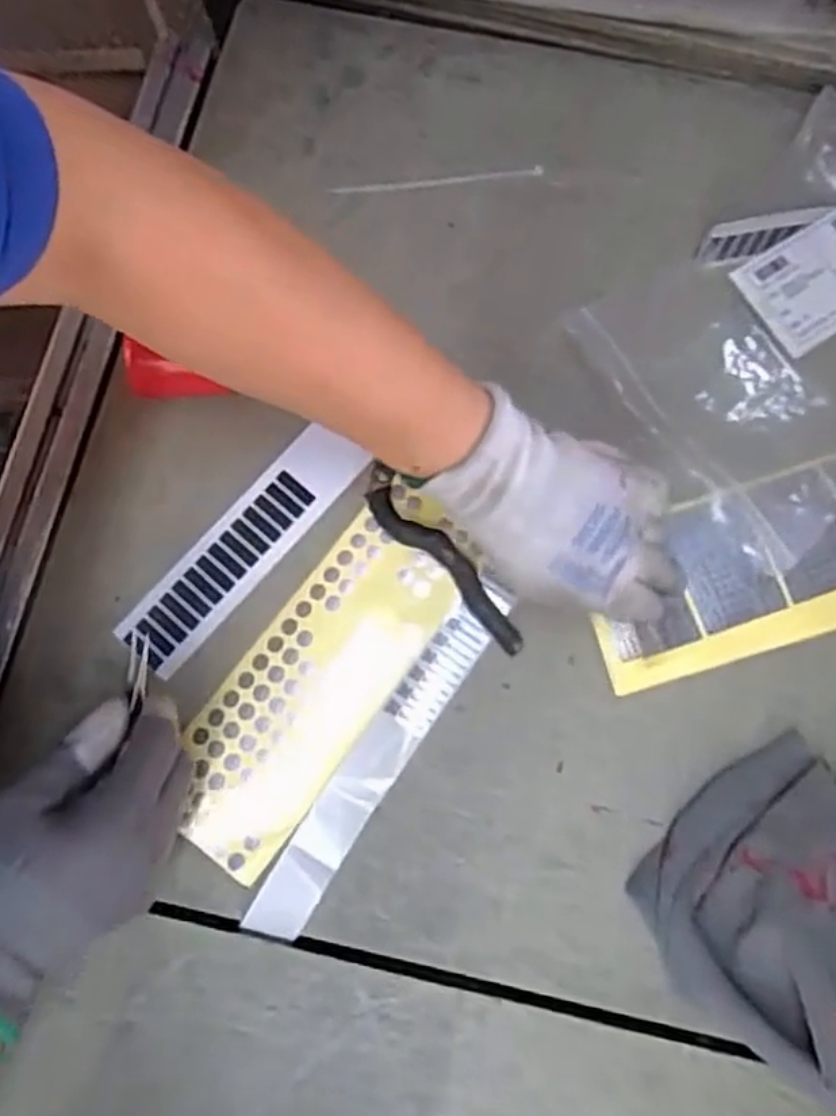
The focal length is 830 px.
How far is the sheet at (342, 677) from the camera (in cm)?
47.9
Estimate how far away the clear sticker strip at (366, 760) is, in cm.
46.9
